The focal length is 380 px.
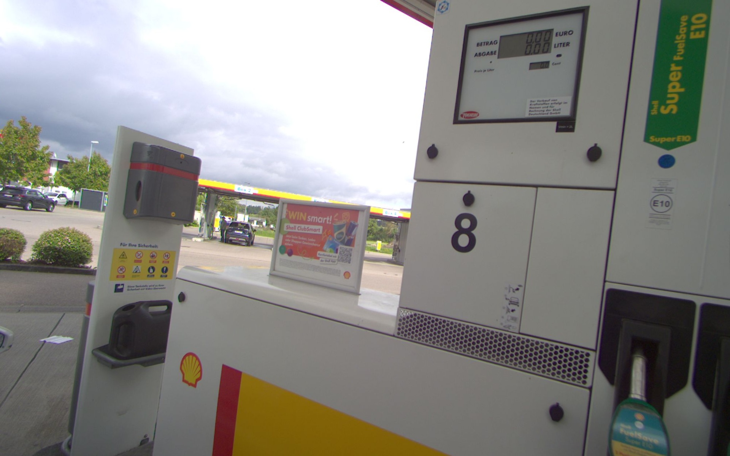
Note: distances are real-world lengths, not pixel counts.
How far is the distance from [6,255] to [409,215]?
21.2 metres

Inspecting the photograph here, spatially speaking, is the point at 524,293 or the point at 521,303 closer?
the point at 521,303

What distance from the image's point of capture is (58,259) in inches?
320

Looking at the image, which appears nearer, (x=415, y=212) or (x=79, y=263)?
(x=79, y=263)

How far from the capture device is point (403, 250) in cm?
2899

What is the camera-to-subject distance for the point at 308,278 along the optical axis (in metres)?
14.2

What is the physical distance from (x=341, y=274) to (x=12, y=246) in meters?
11.2

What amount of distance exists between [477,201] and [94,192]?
142ft

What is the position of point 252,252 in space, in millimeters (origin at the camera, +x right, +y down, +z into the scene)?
(-6500, 786, 21394)

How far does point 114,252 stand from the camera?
1361cm

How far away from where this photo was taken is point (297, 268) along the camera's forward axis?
16595mm

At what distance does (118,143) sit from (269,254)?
789 inches

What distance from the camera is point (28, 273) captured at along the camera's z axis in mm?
7351

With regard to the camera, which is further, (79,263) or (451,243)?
(451,243)

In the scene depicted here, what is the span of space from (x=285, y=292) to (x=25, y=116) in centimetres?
3919

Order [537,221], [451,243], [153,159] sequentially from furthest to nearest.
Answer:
[451,243] → [537,221] → [153,159]

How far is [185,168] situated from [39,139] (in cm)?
4410

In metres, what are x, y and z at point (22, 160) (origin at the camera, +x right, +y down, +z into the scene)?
(-29.59, -6.41, 32.28)

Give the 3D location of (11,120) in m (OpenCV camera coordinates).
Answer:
(-30.41, -9.71, 32.09)

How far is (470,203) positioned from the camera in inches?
1315

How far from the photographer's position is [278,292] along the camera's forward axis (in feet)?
29.4

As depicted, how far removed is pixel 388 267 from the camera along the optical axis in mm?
24090

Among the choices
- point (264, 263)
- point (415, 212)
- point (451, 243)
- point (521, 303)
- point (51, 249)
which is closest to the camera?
point (51, 249)
